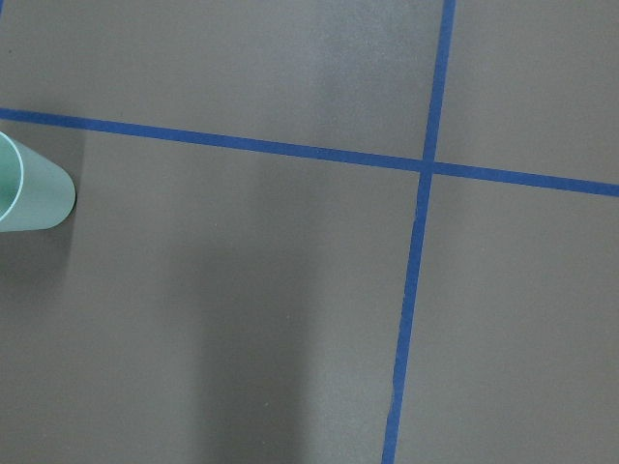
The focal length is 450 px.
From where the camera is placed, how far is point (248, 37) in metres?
0.389

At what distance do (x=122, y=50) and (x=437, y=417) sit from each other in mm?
414

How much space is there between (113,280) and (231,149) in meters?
0.152

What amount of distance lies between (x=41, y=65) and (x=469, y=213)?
39.8 cm

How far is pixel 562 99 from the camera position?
0.371 meters

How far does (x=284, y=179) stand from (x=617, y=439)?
344mm

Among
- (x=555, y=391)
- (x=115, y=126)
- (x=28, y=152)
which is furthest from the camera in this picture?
(x=115, y=126)

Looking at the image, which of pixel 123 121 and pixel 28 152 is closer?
pixel 28 152

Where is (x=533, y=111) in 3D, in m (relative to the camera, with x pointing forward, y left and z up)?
(0.372, -0.187, 0.099)

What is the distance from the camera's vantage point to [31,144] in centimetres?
39.5

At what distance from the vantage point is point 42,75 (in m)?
0.398

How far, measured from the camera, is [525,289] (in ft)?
1.201

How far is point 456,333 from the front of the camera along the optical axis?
1.205 ft

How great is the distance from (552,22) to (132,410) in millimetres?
483

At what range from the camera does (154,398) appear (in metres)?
0.378

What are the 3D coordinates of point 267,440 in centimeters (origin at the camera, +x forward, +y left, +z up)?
(37.1, 3.5, -17.5)

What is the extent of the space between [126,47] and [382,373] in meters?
0.359

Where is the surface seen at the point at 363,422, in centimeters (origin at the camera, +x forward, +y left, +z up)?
(36.8, -4.4, -15.9)

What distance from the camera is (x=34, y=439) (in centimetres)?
38.2

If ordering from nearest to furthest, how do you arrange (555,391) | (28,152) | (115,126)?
(28,152), (555,391), (115,126)

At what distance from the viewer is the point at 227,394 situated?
1.230 ft
